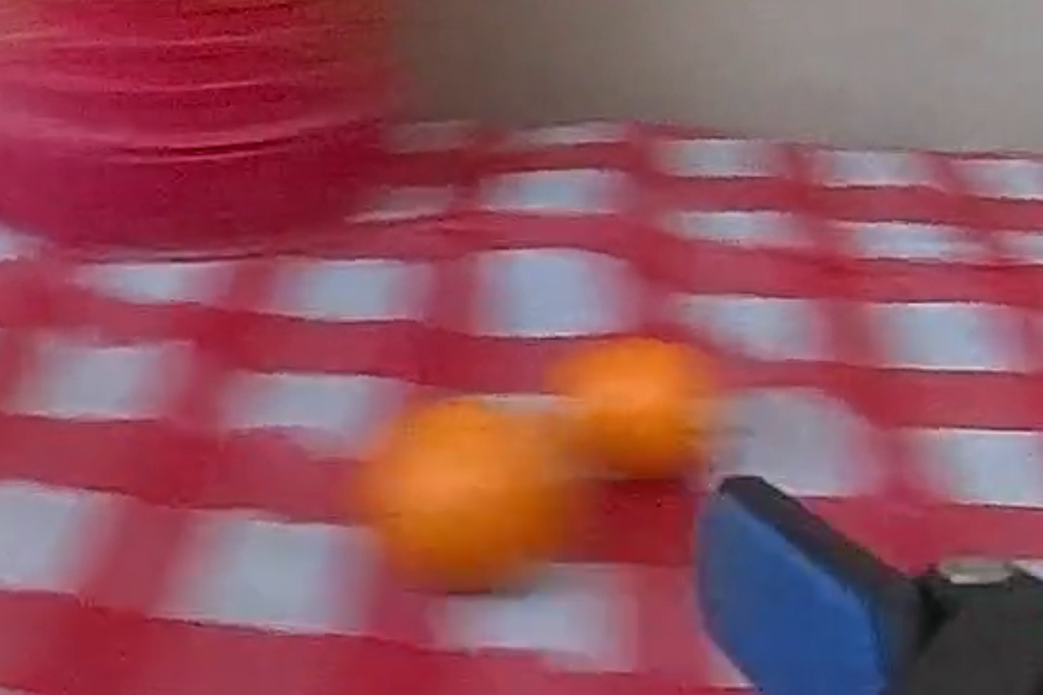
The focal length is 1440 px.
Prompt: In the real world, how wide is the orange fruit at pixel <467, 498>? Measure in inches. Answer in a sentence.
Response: The orange fruit at pixel <467, 498> has a width of 1.7 in.

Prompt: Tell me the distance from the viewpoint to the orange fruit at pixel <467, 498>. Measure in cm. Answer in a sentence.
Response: The depth of the orange fruit at pixel <467, 498> is 26.2 cm.

